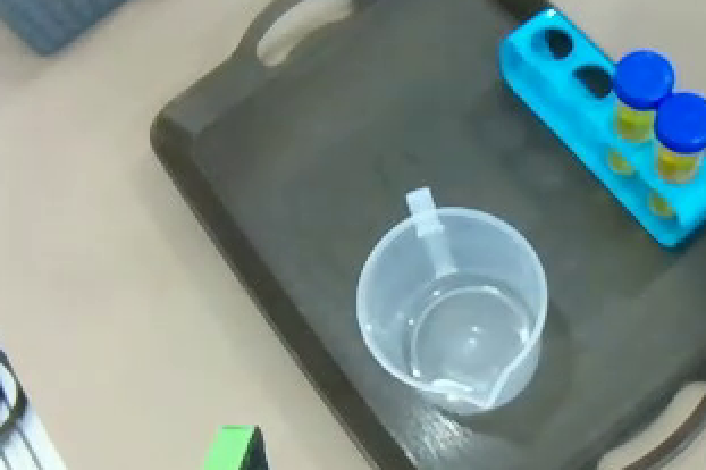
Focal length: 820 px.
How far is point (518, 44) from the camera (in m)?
0.524
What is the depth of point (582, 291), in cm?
51.8
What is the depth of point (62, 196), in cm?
58.1
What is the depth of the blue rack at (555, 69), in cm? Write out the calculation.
Real size ~ 17.3 cm
Opposite edges: (514, 30), (705, 221)
Size in pixels = sqrt((705 - 514)**2 + (221 - 30)**2) = 270 px
Depth = focal length * real size / size in pixels = 820 * 17.3 / 270 = 52.5 cm
